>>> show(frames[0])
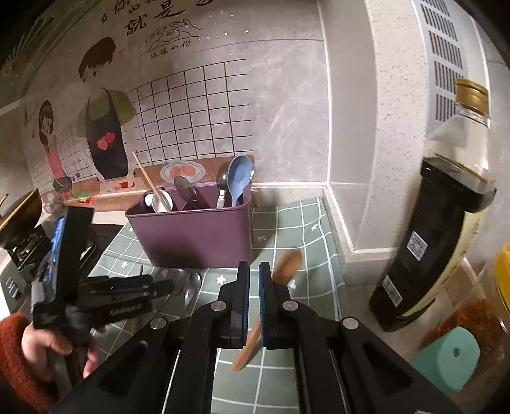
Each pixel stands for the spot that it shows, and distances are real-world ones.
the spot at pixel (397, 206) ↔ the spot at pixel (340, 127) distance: 15.7 cm
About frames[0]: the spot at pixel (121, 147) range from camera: 39.5 cm
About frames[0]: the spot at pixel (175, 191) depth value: 30.5 cm
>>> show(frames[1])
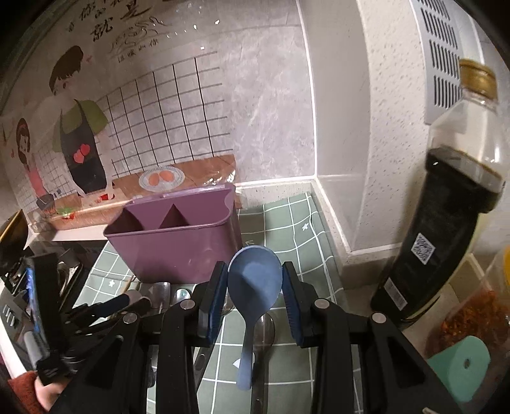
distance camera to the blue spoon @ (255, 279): 12.0 cm
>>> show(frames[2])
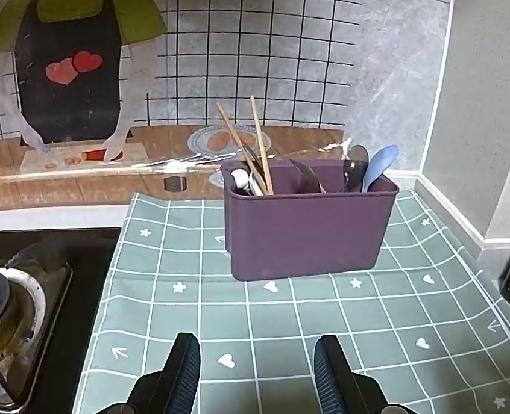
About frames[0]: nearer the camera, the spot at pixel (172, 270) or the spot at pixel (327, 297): the spot at pixel (327, 297)
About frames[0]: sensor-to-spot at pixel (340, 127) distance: 26.8 cm
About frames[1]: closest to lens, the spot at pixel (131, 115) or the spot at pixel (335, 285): the spot at pixel (335, 285)
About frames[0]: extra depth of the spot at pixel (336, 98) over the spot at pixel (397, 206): 8.5 cm
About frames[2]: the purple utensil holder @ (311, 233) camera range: 38.6 cm
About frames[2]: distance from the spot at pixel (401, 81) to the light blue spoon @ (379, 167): 17.3 cm
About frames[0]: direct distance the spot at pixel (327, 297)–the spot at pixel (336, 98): 29.3 cm
